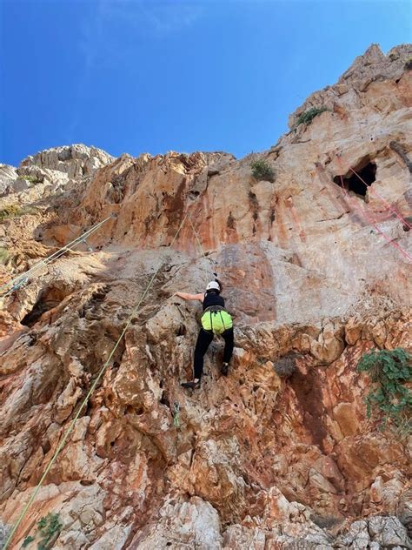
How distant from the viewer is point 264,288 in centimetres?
921

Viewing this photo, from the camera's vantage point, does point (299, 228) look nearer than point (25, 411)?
No

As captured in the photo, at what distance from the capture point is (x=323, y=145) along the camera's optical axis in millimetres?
13875

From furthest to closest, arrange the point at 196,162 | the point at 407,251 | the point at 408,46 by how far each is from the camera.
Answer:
the point at 408,46 > the point at 196,162 > the point at 407,251

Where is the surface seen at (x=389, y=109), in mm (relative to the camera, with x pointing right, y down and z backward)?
(7516, -6770, -13938)

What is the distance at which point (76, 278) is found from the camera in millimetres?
9562

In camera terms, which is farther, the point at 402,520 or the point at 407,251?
the point at 407,251

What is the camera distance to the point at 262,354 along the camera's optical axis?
7.34 metres

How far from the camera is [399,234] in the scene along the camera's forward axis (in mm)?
8766

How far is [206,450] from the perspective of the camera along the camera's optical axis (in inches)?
222

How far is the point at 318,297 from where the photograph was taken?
836cm

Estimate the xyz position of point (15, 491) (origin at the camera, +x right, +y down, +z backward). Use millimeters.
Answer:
(-3093, 3502, -5527)

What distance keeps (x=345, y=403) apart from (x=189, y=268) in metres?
5.43

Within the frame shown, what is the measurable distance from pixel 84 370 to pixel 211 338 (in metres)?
2.66

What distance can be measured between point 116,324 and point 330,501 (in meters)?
5.19

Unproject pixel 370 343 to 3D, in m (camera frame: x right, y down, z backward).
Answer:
(3.27, 1.36, -6.78)

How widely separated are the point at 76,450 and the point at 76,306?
3.39m

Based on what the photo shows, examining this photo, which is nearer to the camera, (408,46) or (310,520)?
(310,520)

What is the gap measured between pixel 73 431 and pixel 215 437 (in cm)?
251

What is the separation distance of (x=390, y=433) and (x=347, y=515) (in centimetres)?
145

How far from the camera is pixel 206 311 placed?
23.1 feet

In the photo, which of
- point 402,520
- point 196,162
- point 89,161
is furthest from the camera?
point 89,161

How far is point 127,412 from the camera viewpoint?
239 inches
